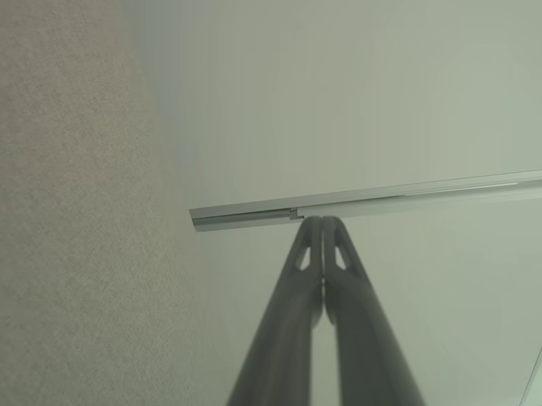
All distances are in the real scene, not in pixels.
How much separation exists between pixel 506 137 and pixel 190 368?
74.5 cm

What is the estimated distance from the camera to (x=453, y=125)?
66.3cm

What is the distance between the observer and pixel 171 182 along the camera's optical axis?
0.382 metres

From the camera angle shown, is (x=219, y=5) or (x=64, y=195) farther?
(x=219, y=5)

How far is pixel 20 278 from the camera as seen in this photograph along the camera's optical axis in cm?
18.7

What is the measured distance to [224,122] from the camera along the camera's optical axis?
0.692m

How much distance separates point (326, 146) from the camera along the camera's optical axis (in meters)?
0.708

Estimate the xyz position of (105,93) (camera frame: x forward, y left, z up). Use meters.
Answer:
(0.278, 0.127, 0.085)

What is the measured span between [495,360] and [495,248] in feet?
1.639

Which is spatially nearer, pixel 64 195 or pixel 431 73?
pixel 64 195

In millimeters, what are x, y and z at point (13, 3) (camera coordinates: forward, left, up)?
(198, 141, 110)

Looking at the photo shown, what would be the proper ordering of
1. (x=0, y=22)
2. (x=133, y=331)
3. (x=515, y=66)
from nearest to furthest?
(x=0, y=22) → (x=133, y=331) → (x=515, y=66)

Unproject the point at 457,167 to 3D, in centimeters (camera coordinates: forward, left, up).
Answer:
(70.8, -42.9, 8.2)

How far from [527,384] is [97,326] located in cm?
152.0

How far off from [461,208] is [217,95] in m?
0.621

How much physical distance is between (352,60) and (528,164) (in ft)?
1.591

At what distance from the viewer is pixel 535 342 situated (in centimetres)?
97.5

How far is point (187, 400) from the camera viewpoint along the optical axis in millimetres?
354

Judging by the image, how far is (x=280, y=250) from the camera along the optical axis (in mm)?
848

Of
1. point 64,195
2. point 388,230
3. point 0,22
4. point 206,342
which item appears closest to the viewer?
point 0,22

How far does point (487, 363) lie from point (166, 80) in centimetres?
127.9

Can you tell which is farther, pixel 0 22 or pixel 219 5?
pixel 219 5

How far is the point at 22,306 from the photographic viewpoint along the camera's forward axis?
18.7 centimetres
